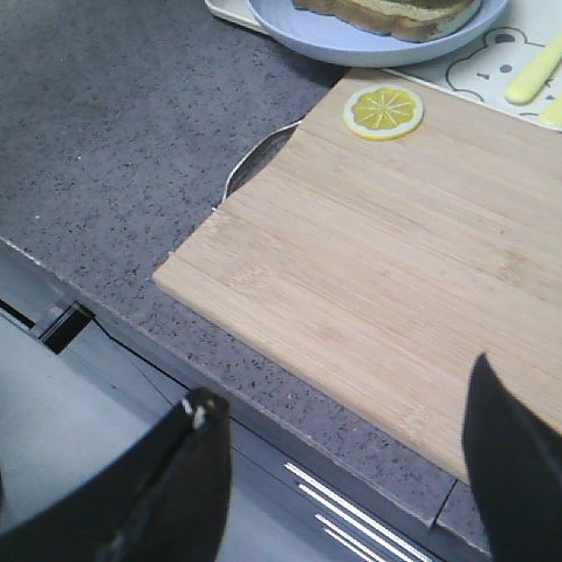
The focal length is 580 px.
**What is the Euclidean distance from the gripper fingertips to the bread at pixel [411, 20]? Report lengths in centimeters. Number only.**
41.2

